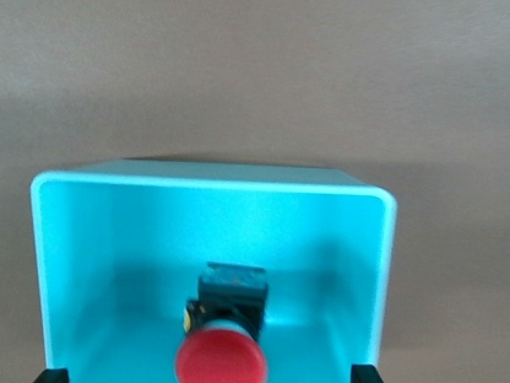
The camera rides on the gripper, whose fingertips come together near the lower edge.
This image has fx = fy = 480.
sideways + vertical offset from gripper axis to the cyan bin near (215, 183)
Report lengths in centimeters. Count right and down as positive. -0.1, -6.5
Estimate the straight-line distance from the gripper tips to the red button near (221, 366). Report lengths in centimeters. 3.4
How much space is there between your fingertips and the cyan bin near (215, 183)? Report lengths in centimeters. 7.5
